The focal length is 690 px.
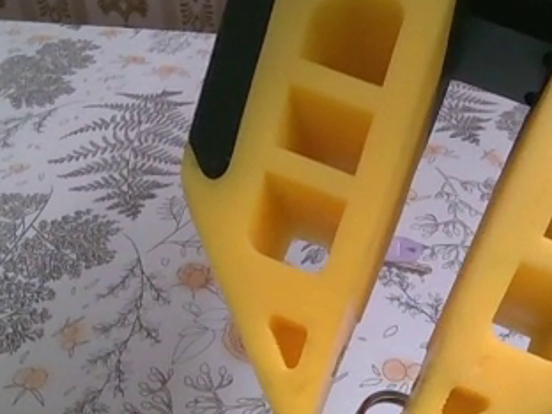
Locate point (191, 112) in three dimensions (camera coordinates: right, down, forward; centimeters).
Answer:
(-5.9, -6.7, 51.0)

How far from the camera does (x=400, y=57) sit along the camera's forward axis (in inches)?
3.27

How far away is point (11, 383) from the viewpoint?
31.5cm

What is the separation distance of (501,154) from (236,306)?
39.9 centimetres

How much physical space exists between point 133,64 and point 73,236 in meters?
0.22

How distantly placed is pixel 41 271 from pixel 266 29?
31.8 centimetres

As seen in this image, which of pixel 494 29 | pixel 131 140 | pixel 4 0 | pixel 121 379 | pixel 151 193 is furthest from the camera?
pixel 4 0

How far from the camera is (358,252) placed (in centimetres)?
8.3

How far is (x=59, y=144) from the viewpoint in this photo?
0.48 meters

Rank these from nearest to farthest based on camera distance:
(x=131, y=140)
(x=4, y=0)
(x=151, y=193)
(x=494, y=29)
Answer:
(x=494, y=29) → (x=151, y=193) → (x=131, y=140) → (x=4, y=0)

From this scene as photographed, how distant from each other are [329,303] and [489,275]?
2.0cm

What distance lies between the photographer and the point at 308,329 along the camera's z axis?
85 millimetres

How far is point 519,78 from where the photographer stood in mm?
127

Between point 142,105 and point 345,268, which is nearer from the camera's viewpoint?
point 345,268

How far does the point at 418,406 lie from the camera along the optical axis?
8.2cm

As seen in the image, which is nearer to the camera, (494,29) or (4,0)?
(494,29)

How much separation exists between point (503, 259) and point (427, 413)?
21mm

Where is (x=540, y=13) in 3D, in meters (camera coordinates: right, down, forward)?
(0.042, -0.031, 0.108)

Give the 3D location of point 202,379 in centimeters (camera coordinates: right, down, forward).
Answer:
(-3.3, 7.8, 31.1)

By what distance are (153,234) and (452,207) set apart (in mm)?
175

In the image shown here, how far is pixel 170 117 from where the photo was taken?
506 millimetres

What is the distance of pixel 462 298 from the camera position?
0.263 feet
